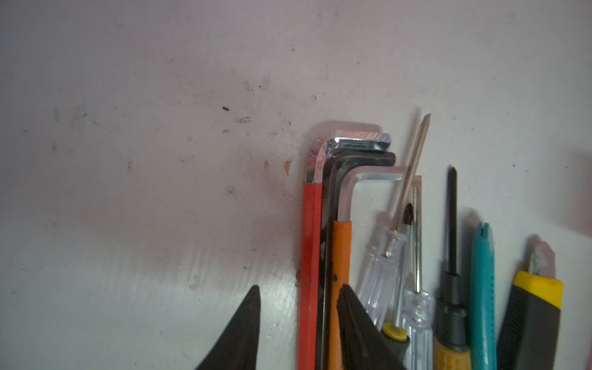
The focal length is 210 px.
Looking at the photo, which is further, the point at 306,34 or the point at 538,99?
the point at 538,99

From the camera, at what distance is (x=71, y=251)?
0.356 ft

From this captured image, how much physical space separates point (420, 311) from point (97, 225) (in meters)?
0.196

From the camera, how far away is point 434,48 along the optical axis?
5.26 inches

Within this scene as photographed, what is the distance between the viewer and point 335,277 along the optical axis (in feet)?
0.405

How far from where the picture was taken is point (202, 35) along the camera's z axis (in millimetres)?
112

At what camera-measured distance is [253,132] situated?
0.119 m

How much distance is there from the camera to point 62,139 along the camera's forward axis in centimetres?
10.5

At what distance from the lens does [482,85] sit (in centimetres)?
14.1

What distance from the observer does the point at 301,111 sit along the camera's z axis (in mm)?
123

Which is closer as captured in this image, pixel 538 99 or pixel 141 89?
pixel 141 89

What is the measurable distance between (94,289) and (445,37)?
0.826 ft

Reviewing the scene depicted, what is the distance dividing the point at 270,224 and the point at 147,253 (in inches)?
2.71

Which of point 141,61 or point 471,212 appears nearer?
point 141,61

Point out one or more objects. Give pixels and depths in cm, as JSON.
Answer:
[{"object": "red-sleeved key", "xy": [310, 240], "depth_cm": 11.9}, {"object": "orange-sleeved key", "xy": [342, 250], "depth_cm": 12.2}]

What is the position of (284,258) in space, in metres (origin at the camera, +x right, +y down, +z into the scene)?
(-0.008, 0.044, 0.127)

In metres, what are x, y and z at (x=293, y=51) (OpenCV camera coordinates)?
(-0.003, -0.071, 0.120)

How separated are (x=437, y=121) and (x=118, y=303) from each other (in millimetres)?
217
